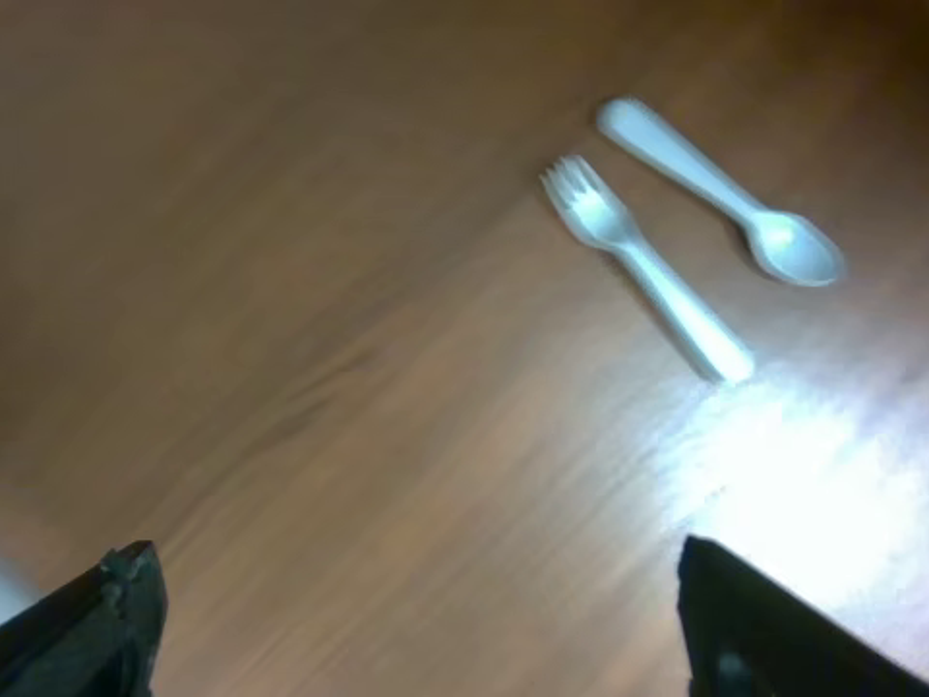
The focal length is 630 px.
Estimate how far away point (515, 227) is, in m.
0.347
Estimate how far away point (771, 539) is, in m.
0.361
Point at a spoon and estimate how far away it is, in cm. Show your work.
Location: (800, 258)
Edges: (602, 108), (833, 281)
Size in pixels = sqrt((833 - 602)^2 + (281 - 108)^2) = 289 px
Actual size: about 16.6 cm
Distance = focal length * actual size / size in pixels = 630 * 16.6 / 289 = 36.2 cm
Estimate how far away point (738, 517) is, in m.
0.359
